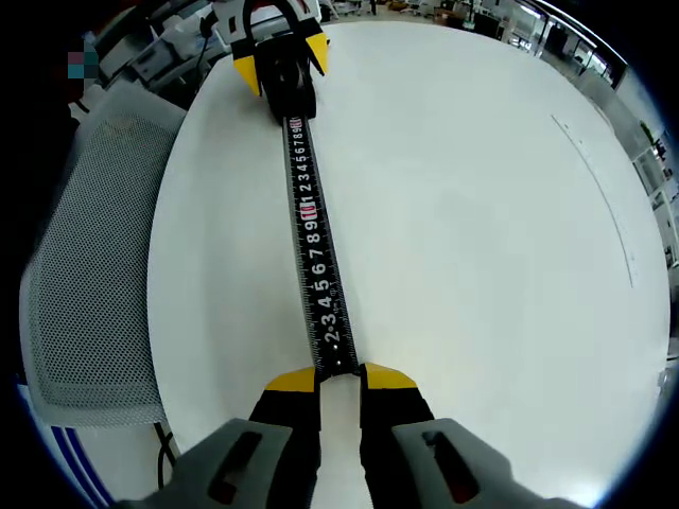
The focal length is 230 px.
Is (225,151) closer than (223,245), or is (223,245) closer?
(223,245)

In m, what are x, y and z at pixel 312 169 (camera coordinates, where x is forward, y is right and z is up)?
(0.146, -0.022, 0.064)

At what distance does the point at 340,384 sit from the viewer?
0.124 meters

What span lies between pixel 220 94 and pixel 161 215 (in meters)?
0.216

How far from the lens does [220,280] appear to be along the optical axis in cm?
15.0

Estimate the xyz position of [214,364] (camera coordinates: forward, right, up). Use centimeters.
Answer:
(13.3, -9.5, -7.6)

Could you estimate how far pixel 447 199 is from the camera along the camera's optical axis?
0.152m

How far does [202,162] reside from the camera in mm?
188

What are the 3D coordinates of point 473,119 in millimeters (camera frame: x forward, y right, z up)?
(176, 140, 154)

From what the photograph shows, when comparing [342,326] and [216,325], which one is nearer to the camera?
[342,326]

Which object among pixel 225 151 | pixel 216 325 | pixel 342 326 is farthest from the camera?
pixel 225 151

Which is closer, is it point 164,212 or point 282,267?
point 282,267

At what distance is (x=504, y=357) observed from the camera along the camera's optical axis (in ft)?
0.385

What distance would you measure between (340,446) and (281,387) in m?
0.082

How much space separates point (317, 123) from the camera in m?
0.184

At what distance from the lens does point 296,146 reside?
154 mm

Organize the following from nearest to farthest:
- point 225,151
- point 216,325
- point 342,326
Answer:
point 342,326, point 216,325, point 225,151

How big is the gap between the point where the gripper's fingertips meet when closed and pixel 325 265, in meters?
0.061

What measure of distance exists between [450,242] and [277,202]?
0.130 meters

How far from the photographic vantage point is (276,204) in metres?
0.162

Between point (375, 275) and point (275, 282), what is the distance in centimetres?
6.6

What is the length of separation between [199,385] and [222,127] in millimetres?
268

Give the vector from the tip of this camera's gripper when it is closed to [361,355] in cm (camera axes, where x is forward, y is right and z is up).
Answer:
(0.3, 0.7, 0.4)

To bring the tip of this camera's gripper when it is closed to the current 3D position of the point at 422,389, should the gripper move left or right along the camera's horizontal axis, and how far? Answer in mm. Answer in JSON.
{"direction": "right", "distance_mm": 46}

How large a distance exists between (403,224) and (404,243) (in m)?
0.014

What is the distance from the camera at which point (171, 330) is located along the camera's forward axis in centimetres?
14.2

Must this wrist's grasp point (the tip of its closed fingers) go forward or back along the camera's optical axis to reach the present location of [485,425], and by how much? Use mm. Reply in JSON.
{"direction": "back", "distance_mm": 21}
